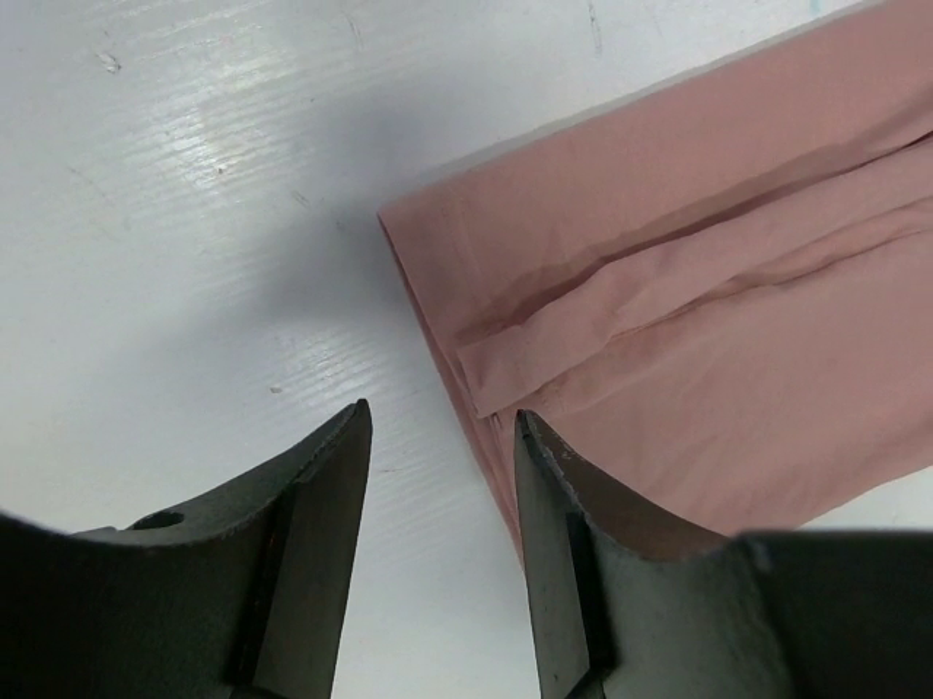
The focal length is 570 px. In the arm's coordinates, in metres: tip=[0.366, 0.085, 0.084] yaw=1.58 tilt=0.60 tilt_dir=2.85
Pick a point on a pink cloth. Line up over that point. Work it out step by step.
Pink cloth: pixel (688, 277)
Spot straight below the gripper: (412, 340)
Gap right in the picture ≈ 0.109 m
Gap up in the picture ≈ 0.022 m
Picture right, in the arm's axes = (cos(yaw), sin(yaw)) = (cos(1.58), sin(1.58)) = (-0.009, 1.000)
Picture up, in the arm's axes = (-sin(yaw), cos(yaw)) = (-1.000, -0.009)
Move = gap right · picture right + gap up · picture up = 0.109 · (-0.009, 1.000) + 0.022 · (-1.000, -0.009) = (-0.023, 0.109) m
Goal = tip + move = (0.366, 0.085) + (-0.023, 0.109) = (0.343, 0.194) m
Length of the move = √((-0.023)² + 0.109²) = 0.111 m
Lined up already (within 0.02 m)? 0.111 ≥ 0.02, so no
